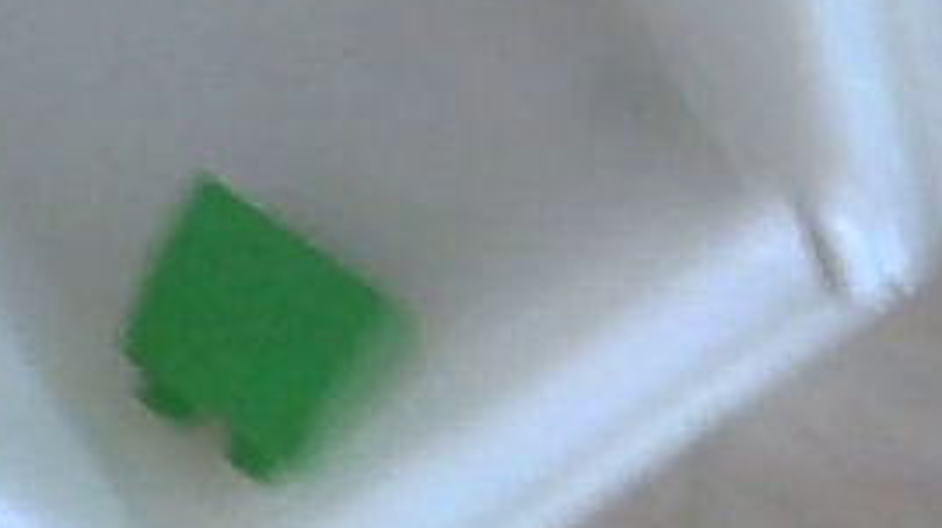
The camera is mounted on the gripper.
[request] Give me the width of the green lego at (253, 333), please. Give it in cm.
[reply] I'd say 3.3 centimeters.
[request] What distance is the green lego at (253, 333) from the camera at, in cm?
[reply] 19.0 centimeters.
